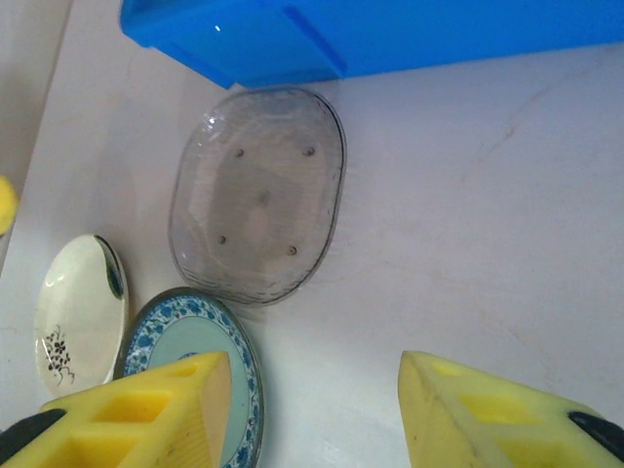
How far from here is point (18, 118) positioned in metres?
0.526

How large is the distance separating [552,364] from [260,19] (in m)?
0.208

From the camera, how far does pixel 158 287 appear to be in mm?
311

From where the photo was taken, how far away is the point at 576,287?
16.4 cm

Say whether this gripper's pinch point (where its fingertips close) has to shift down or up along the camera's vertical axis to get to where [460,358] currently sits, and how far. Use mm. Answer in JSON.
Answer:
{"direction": "down", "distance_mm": 26}

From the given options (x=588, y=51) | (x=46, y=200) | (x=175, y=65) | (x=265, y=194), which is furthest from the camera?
(x=46, y=200)

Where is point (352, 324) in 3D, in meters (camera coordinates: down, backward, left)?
(0.051, -0.216, -0.024)

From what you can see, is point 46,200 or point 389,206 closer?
point 389,206

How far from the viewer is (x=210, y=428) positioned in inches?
3.04

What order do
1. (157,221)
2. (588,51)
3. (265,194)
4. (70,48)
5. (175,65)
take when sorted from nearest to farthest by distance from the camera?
(588,51) → (265,194) → (157,221) → (175,65) → (70,48)

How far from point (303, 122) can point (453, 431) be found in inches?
8.91

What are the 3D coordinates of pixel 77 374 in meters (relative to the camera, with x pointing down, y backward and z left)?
(0.128, -0.345, 0.211)

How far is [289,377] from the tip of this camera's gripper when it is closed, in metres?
0.149

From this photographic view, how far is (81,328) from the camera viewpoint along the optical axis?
35.9 cm

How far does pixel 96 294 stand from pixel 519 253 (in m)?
0.349

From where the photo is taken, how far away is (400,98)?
0.223 metres

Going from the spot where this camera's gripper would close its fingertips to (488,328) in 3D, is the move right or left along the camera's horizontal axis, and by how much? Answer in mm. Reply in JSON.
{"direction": "right", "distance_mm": 83}

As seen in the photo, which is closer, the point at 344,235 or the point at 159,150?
the point at 344,235

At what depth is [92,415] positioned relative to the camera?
2.47 inches

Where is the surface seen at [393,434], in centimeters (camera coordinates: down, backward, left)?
(10.2, -19.5, -4.3)

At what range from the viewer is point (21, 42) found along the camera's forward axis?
0.517m

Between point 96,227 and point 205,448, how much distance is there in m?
0.362

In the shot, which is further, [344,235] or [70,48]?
[70,48]

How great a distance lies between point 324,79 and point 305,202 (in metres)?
0.082

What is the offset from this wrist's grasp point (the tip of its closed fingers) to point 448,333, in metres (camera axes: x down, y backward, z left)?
(0.016, -0.094, -0.067)

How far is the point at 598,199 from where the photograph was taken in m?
0.165

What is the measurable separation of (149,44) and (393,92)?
0.466ft
